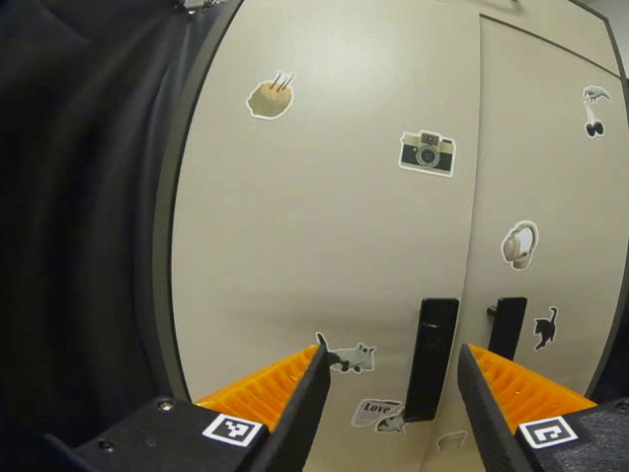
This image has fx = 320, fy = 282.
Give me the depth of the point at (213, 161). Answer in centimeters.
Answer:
23.1 centimeters.
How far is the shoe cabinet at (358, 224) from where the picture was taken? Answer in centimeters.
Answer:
22.7 centimeters.
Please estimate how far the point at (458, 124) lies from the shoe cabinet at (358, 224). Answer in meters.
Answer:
0.123 meters.
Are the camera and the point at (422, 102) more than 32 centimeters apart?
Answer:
No.
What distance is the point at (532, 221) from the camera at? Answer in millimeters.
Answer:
223 millimeters.
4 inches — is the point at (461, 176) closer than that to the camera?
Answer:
No.
